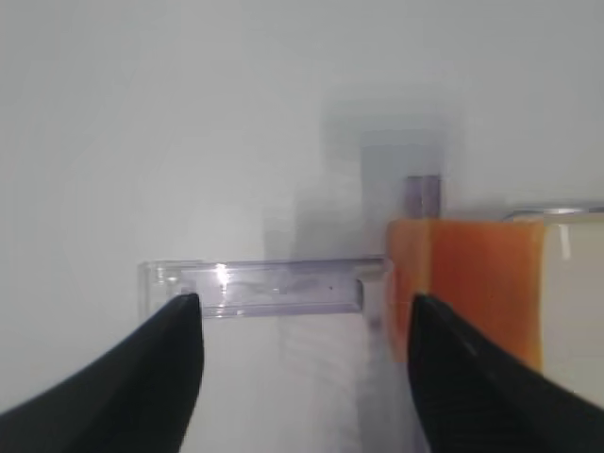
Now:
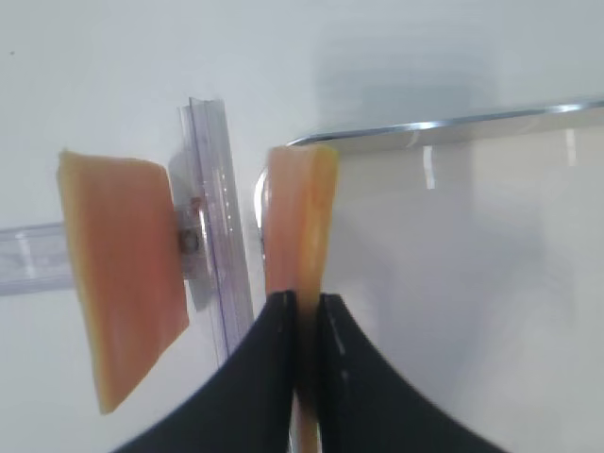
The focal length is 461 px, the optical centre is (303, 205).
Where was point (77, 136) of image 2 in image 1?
[318, 192]
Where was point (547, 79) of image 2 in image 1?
out of view
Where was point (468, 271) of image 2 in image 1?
out of view
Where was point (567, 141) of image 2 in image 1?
out of view
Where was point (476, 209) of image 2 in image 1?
out of view
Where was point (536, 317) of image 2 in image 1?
out of view
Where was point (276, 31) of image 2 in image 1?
[488, 125]
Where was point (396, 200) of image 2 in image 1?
[570, 263]
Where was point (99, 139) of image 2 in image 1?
[335, 196]
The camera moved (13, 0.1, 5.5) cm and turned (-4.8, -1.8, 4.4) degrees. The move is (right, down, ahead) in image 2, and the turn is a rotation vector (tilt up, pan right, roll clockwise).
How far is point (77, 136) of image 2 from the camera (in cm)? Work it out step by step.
Same point in image 1: (318, 192)
Lens distortion: small
With the camera's turn undone = (318, 192) rotated by (4.8, 1.8, -4.4) degrees = (330, 151)
Shift in x = 330 - 77 = 253 px
Pixels from centre = 330 - 303 = 27 px
Depth = (focal length * move right - pixels from centre * move ahead) / shift = (461 * 13 - 27 * 5.5) / 253 = (5993 - 148.5) / 253 = 5844.5 / 253 = 23.1 cm
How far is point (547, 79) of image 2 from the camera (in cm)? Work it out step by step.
Same point in image 1: out of view, so can't triangulate
Estimated depth ≈ 21.9 cm
